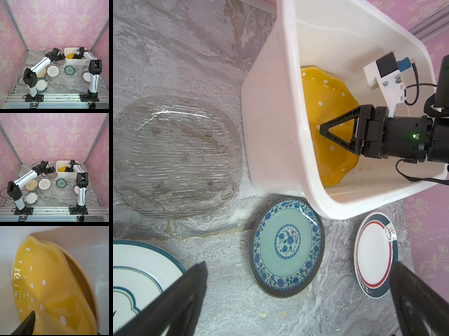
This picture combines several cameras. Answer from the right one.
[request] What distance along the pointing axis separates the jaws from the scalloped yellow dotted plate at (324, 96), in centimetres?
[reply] 30.0
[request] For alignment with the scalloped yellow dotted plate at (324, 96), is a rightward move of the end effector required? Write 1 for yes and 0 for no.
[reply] 1
